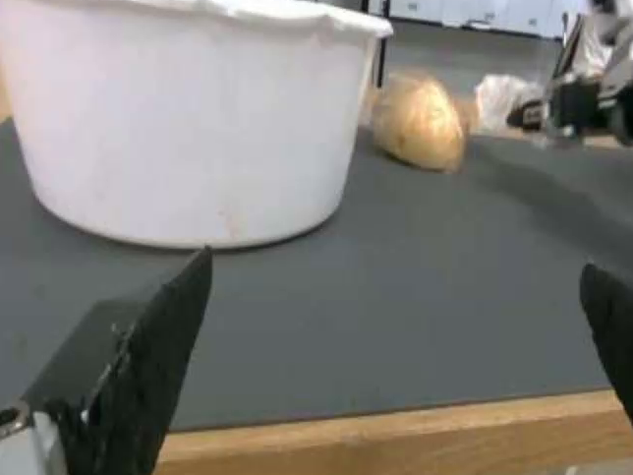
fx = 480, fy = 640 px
What's the distance from my viewpoint to the bowl at <180, 109>?
A. 13 cm
B. 7 cm
C. 46 cm
D. 24 cm
-> D
I need to know: is the spot at pixel <463, 390> nearer the camera than the spot at pixel <34, 473> is?
A. Yes
B. No
-> B
how far is it the bowl at <180, 109> to the spot at pixel <226, 218>
A. 9 cm
B. 5 cm
C. 26 cm
D. 15 cm
-> B
Does the spot at pixel <226, 218> lie farther from the camera than the spot at pixel <288, 430>?
A. Yes
B. No
-> A
Quick one: depth of the spot at pixel <452, 34>?
A. 209 cm
B. 296 cm
C. 595 cm
D. 420 cm
-> B
Could you work out the distance between the spot at pixel <452, 34> and the spot at pixel <540, 326>?
A. 140 cm
B. 298 cm
C. 204 cm
D. 435 cm
-> B
